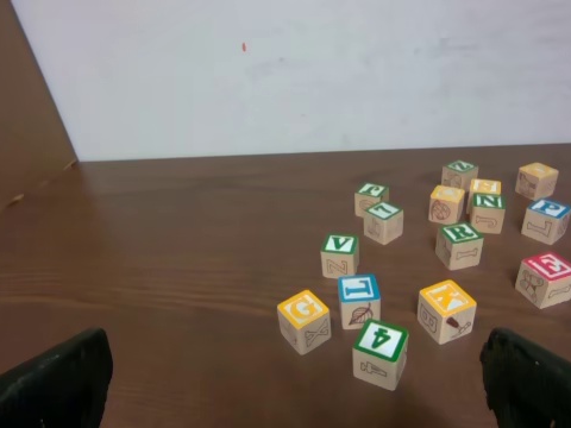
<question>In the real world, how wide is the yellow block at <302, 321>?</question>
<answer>4.0 centimetres.</answer>
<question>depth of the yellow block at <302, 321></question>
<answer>28.0 centimetres.</answer>
